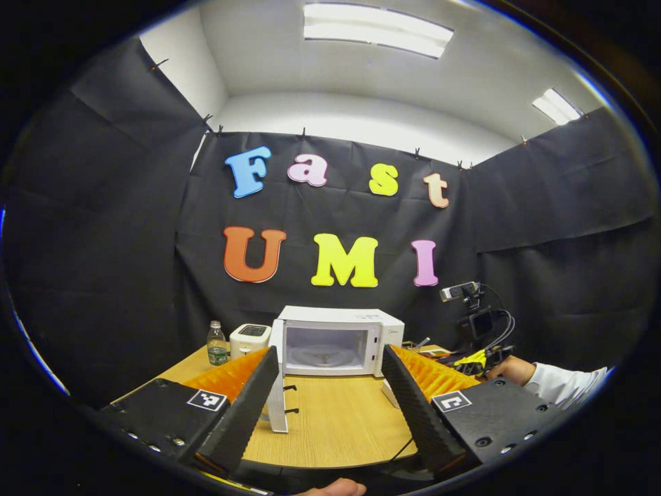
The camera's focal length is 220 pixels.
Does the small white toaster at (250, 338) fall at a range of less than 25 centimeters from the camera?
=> No
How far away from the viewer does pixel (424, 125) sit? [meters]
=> 1.69
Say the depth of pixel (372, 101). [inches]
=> 74
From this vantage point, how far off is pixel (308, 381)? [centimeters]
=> 57
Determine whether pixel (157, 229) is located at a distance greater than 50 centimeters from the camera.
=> Yes
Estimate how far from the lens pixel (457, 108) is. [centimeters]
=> 174
